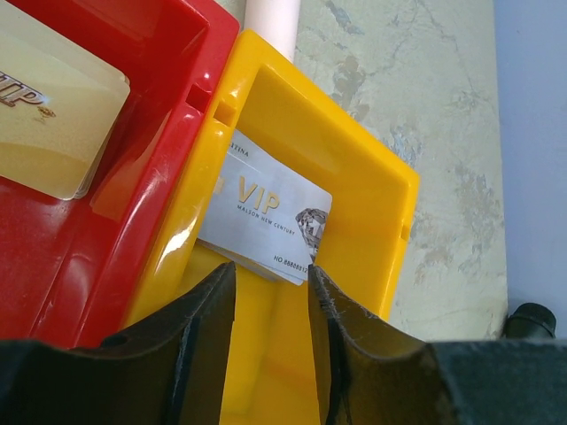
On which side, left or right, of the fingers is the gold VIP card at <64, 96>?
Left
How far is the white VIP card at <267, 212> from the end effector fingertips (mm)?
41 mm
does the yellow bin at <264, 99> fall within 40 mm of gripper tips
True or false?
False
